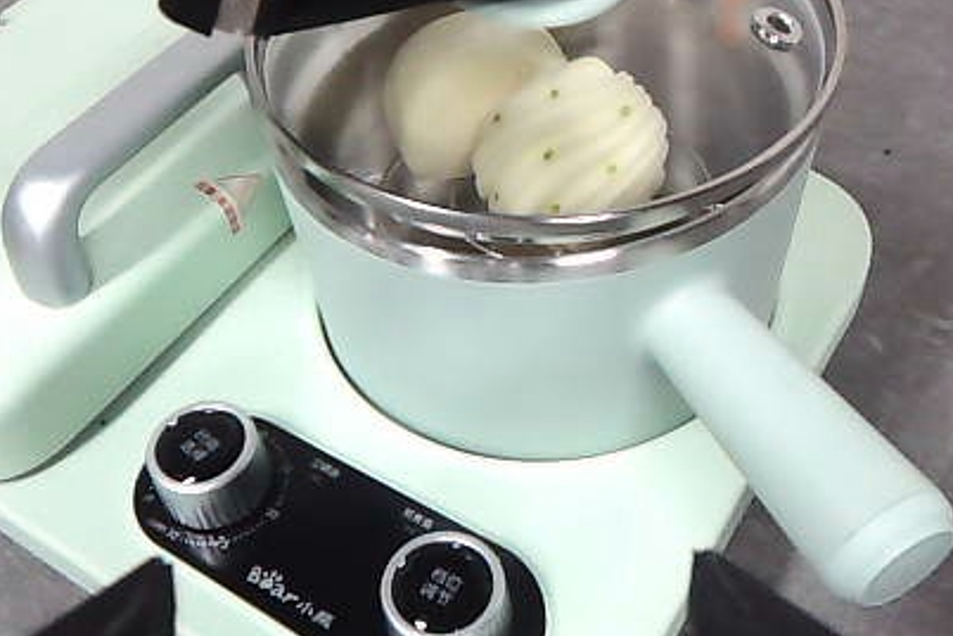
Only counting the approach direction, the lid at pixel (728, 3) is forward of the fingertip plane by 0.229 meters.
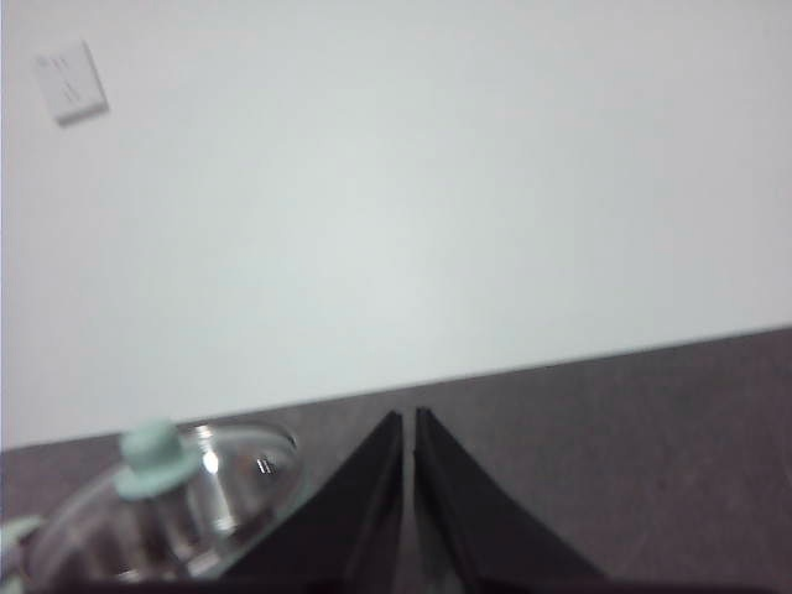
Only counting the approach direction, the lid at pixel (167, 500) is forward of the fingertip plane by 0.167 meters.
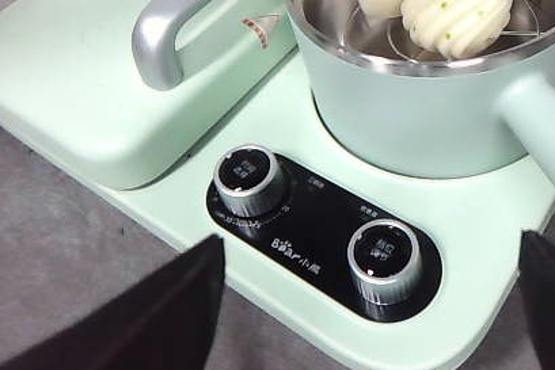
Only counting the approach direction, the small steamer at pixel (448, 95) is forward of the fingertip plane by 0.148 meters.
